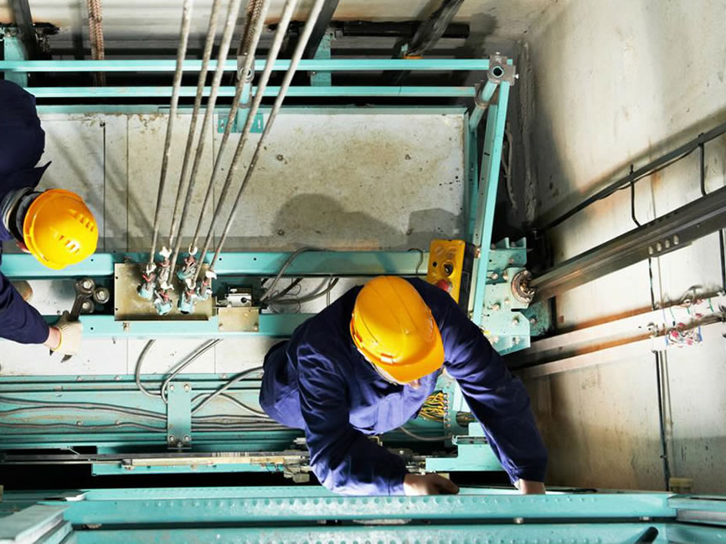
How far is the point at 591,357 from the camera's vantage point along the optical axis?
3860mm

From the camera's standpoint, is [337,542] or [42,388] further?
[42,388]

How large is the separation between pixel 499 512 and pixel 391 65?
1756 mm

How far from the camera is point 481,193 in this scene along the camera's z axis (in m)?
3.92

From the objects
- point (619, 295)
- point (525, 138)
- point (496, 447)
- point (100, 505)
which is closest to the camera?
point (100, 505)

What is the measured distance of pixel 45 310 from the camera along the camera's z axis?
3.97 metres

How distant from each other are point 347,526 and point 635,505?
0.69 m

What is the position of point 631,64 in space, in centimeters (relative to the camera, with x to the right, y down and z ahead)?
(89, -69, 361)

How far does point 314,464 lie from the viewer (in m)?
2.98

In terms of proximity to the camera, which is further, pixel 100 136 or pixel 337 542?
pixel 100 136

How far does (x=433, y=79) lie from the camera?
4.95 meters

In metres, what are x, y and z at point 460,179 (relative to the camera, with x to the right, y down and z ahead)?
(0.37, -0.36, 4.15)

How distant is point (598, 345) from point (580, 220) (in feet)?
1.61

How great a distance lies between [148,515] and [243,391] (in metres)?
1.88

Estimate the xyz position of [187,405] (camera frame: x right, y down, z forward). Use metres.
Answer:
(-0.71, 0.54, 4.19)

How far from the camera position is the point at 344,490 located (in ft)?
9.76

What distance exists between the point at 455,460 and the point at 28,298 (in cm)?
177

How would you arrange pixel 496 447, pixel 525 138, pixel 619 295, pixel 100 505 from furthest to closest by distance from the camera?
pixel 525 138 → pixel 619 295 → pixel 496 447 → pixel 100 505

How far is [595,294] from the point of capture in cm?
390

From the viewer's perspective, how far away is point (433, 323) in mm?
2913

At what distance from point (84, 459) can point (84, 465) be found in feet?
3.27

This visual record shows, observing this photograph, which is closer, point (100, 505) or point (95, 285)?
point (100, 505)

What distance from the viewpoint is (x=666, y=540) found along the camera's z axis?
256 cm
